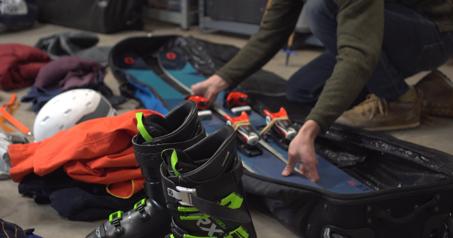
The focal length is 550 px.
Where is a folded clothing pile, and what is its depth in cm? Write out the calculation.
Position in the image: (82, 168)
Endpoints: (14, 180), (134, 158)
Size in the image = √((134 - 14)² + (180 - 158)²) = 122 px
True size ≈ 33.7 cm
Distance from the camera = focal length · true size / size in the image = 550 · 33.7 / 122 = 151.9 cm
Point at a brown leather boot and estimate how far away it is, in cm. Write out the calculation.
Position in the image: (385, 113)
Endpoints: (336, 120), (419, 107)
Size in the image = √((419 - 336)² + (120 - 107)²) = 84 px
True size ≈ 30.1 cm
Distance from the camera = focal length · true size / size in the image = 550 · 30.1 / 84 = 197.1 cm
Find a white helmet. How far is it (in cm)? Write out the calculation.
Position in the image: (70, 111)
Endpoints: (33, 126), (106, 99)
Size in the image = √((106 - 33)² + (126 - 99)²) = 78 px
True size ≈ 25.8 cm
Distance from the camera = focal length · true size / size in the image = 550 · 25.8 / 78 = 181.9 cm
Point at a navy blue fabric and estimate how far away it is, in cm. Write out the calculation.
Position in the image: (74, 197)
Endpoints: (18, 185), (131, 207)
Size in the image = √((131 - 18)² + (207 - 185)²) = 115 px
True size ≈ 31.5 cm
Distance from the camera = focal length · true size / size in the image = 550 · 31.5 / 115 = 150.7 cm
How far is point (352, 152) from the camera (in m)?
1.71
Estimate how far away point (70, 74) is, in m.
2.21
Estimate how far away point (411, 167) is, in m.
1.55
